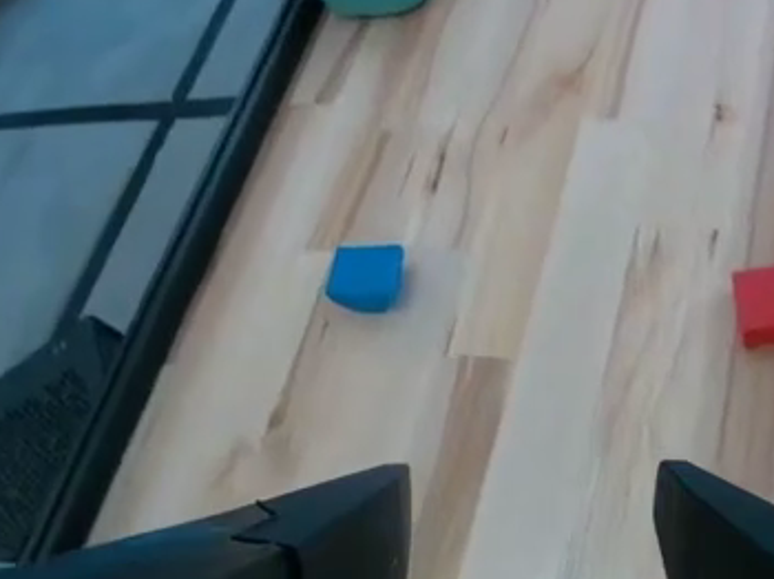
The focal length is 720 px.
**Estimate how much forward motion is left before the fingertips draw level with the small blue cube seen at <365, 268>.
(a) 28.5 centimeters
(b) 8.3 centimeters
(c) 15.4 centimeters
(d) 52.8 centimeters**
a

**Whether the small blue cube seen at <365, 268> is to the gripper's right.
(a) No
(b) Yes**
a

